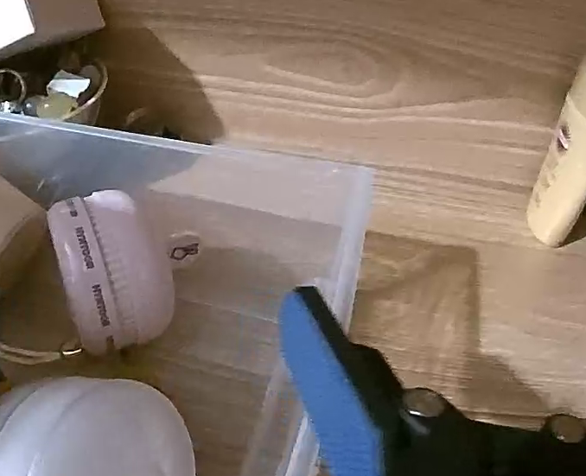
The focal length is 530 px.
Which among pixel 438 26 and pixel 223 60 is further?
pixel 223 60

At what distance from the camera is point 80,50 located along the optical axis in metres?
0.278

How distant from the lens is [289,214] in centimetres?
21.0

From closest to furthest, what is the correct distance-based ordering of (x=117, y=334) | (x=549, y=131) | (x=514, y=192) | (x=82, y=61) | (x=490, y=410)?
(x=117, y=334) → (x=490, y=410) → (x=82, y=61) → (x=549, y=131) → (x=514, y=192)

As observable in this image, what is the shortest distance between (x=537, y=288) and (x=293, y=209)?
0.503ft

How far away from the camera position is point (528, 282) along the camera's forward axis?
0.272m

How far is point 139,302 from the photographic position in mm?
177

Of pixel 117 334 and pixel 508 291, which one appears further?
pixel 508 291

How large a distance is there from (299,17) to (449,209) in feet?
0.457

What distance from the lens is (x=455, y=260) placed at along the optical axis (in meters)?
0.280

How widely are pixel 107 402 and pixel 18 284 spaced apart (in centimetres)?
13.1

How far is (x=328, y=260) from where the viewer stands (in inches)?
8.81

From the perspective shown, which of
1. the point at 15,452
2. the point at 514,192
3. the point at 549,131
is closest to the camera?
the point at 15,452

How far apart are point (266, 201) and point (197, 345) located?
0.069 meters

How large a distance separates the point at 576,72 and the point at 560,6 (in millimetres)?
40

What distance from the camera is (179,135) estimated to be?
332 millimetres

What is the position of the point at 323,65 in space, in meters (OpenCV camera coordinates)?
(0.020, -0.095, 0.292)

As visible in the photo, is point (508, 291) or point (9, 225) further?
point (508, 291)

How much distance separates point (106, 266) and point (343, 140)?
189 millimetres

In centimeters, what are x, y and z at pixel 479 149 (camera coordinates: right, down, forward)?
(11.7, -4.9, 31.3)

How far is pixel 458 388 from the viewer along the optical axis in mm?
223

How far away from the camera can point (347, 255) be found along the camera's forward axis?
0.547 feet

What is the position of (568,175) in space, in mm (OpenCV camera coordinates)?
(151, -26, 261)
